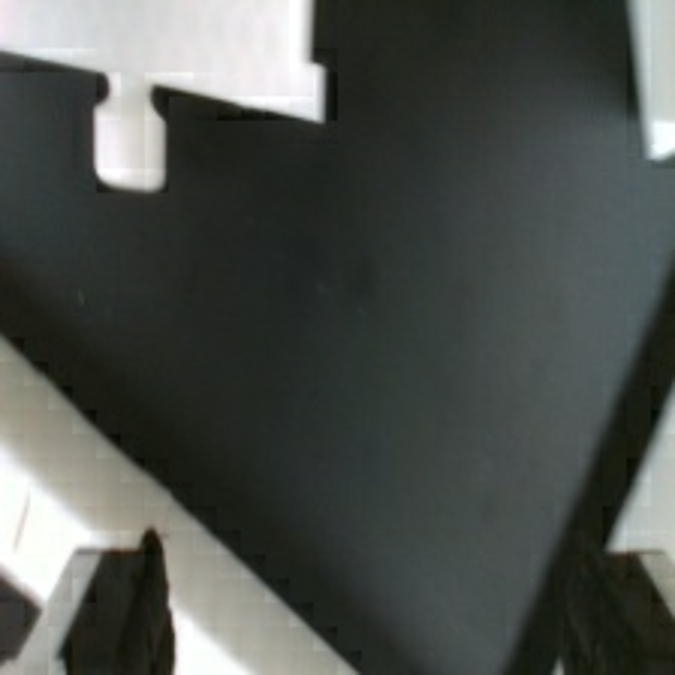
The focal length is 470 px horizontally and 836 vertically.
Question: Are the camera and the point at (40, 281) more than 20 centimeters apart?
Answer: no

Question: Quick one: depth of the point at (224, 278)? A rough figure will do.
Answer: about 17 centimeters

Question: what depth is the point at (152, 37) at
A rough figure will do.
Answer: about 12 centimeters

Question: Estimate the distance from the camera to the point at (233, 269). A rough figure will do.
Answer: about 17 centimeters

